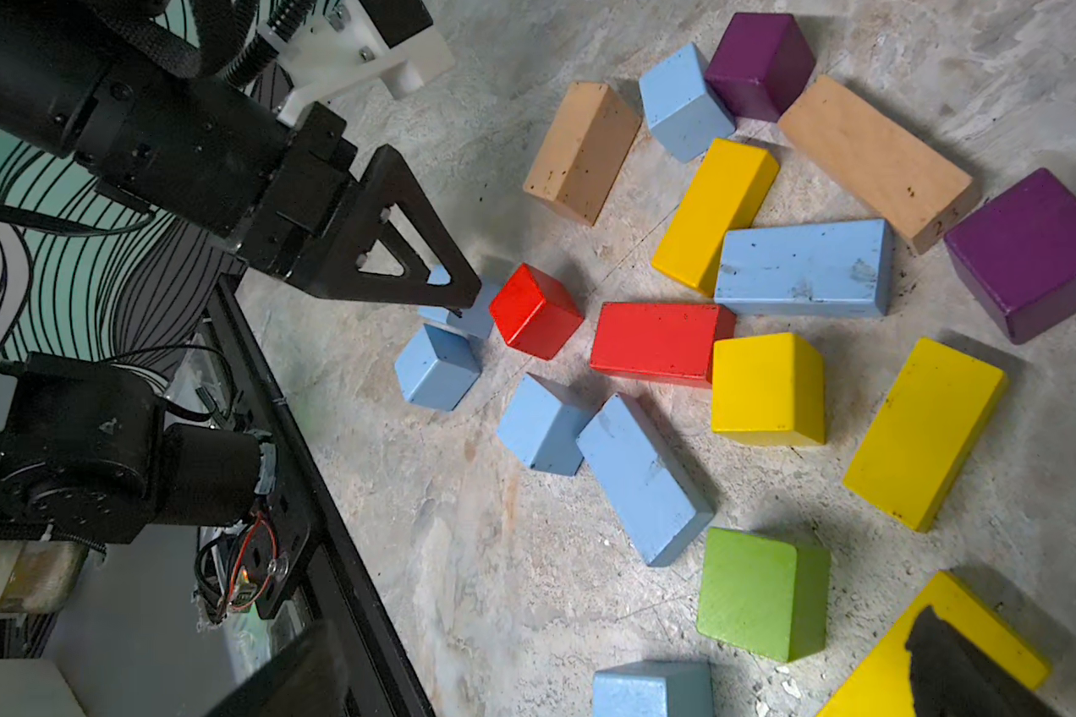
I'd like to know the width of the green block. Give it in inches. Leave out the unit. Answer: 1.6
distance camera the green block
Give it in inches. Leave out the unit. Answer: 6.6
